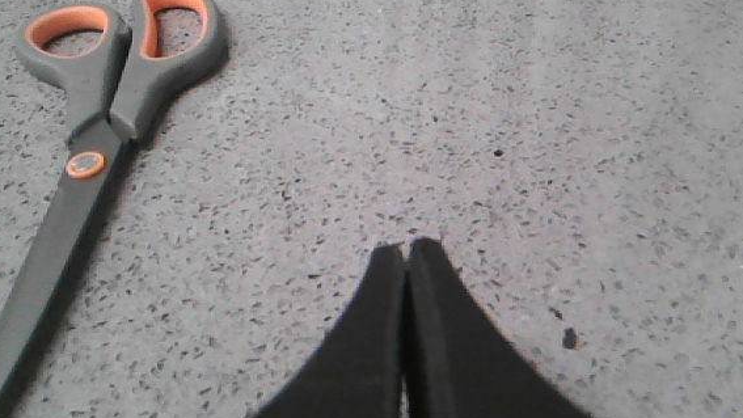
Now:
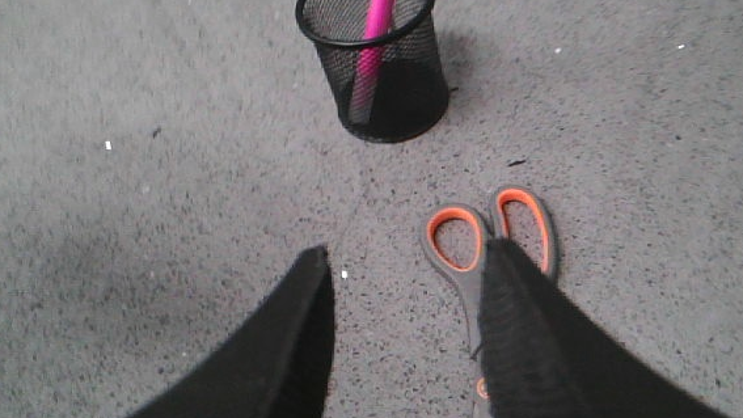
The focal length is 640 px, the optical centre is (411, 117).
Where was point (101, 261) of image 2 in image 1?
out of view
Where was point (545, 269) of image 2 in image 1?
[201, 41]
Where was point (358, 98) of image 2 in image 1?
out of view
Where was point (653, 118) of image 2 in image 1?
out of view
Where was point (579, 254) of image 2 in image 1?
[257, 41]
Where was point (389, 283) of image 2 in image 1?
out of view
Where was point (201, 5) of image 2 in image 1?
out of view
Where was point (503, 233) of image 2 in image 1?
[146, 22]
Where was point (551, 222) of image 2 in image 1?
[222, 20]
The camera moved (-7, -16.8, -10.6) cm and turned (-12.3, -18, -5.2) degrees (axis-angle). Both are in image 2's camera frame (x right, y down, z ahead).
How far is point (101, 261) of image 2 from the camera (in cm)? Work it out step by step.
In image 1: out of view, so can't triangulate
Estimated depth ≈ 41.2 cm
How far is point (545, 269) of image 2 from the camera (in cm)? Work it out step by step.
In image 1: (201, 41)
Lens distortion: small
Without the rotation = (201, 41) rotated by (12.3, 18, 5.2) degrees = (418, -108)
Shift in y = -108 - 269 = -377 px
Pixels from centre = -108 - 117 = -225 px
Depth = (focal length * move down - pixels from centre * move ahead) / shift = (640 * (-16.8) - (-225) * (-10.6)) / (-377) = (-10752 - 2385) / (-377) = -13137 / (-377) = 34.8 cm
